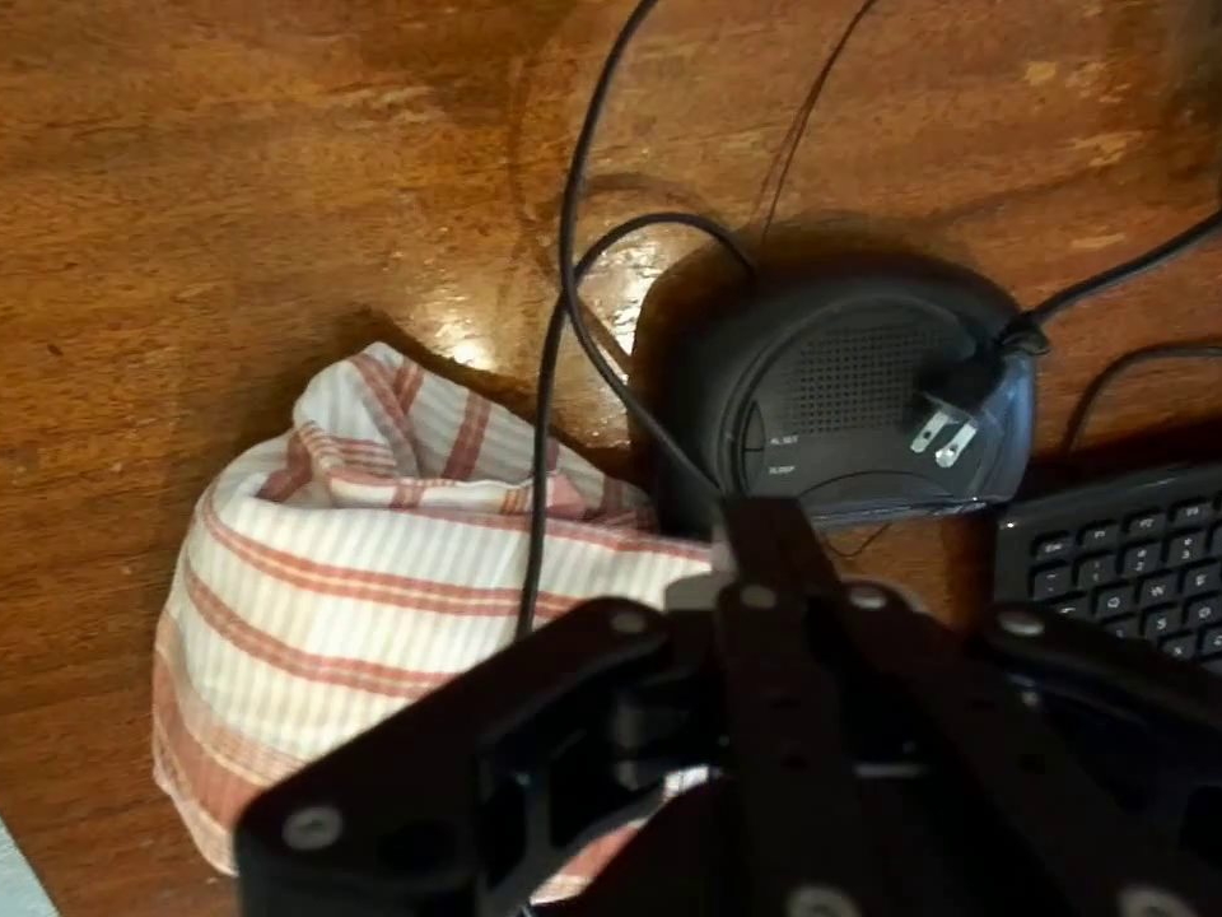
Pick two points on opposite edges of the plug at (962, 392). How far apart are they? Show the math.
Actual span: about 4.0 cm
Opposite edges: (918, 452), (995, 349)
Span in pixels = sqrt((995 - 918)^2 + (452 - 349)^2) = 129 px
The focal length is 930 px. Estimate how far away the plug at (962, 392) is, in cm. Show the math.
Distance = focal length * actual span / span in pixels = 930 * 4.0 / 129 = 28.8 cm
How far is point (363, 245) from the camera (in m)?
0.318
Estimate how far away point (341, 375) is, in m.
0.297
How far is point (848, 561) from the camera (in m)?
0.393
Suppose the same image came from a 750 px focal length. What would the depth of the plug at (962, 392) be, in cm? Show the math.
Distance = focal length * actual span / span in pixels = 750 * 4.0 / 129 = 23.3 cm
